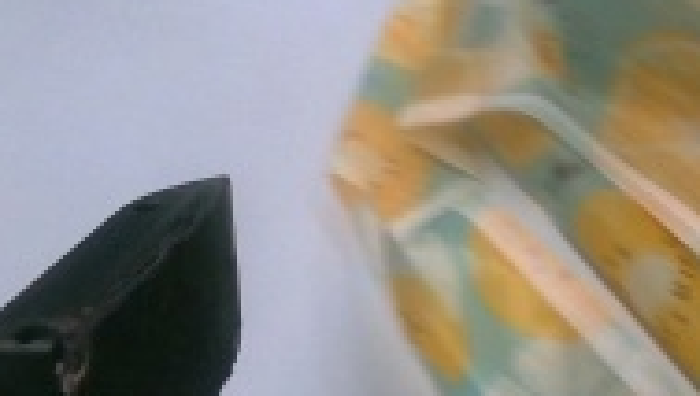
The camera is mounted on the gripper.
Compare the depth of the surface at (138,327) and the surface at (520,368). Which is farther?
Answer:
the surface at (520,368)
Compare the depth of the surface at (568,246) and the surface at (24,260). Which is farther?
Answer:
the surface at (24,260)
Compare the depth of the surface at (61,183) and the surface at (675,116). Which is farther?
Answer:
the surface at (61,183)
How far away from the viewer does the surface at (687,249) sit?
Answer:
15.4 centimetres
